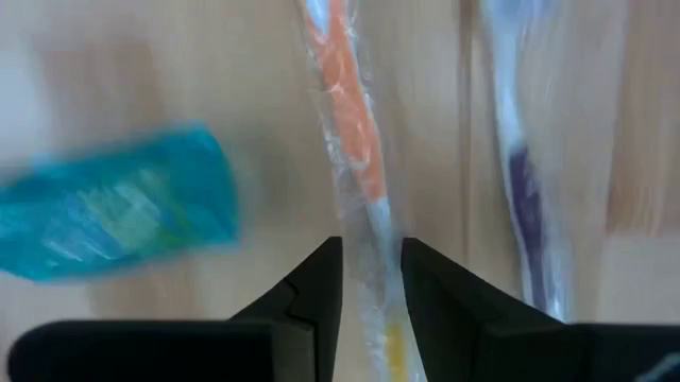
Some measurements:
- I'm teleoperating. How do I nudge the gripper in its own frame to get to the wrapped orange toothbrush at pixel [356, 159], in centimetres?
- Left: 0.5 cm, up: 2.7 cm, forward: 1.1 cm
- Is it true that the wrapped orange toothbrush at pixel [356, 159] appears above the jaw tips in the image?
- Yes
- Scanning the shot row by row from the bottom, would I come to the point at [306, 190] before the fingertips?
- No
